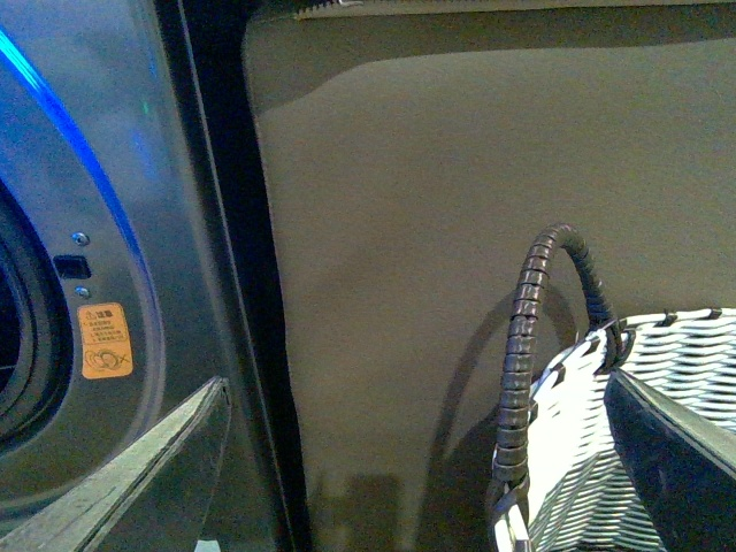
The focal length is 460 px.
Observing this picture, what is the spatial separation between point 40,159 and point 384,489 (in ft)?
1.07

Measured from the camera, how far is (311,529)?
1.359 ft

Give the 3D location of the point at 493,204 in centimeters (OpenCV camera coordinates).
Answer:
(7.1, -4.4, 25.8)

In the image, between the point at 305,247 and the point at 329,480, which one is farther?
the point at 329,480

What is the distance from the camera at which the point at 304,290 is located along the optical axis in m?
0.30

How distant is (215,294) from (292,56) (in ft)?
0.47

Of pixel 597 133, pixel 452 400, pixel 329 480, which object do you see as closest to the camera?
pixel 597 133

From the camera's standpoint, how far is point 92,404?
33.3 centimetres

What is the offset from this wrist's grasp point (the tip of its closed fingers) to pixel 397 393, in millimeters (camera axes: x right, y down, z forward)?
(13, 58, 226)

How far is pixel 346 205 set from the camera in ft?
0.86

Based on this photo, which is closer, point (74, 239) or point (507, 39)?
point (507, 39)

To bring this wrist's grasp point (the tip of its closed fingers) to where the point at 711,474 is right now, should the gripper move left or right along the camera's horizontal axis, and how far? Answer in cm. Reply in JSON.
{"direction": "right", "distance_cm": 4.7}

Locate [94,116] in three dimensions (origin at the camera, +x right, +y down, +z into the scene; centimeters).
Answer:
(-13.6, -8.2, 22.5)

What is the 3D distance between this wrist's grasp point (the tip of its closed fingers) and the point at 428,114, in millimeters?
176

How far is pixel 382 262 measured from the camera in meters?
0.28

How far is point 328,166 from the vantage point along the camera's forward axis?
0.829 feet

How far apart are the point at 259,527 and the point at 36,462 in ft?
0.62

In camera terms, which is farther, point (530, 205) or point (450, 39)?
point (530, 205)

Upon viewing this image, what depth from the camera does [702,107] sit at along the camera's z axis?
0.23m

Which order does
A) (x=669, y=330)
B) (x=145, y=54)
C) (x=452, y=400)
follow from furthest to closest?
1. (x=452, y=400)
2. (x=669, y=330)
3. (x=145, y=54)

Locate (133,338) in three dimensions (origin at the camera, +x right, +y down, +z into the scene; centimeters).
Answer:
(-15.4, 3.8, 30.0)

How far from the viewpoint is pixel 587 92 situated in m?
0.23

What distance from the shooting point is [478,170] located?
0.818 ft

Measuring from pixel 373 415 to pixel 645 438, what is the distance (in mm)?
266

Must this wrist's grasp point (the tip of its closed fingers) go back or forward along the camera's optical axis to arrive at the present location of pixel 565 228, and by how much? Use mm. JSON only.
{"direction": "forward", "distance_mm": 104}

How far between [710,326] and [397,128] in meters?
0.22

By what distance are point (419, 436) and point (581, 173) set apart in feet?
0.70
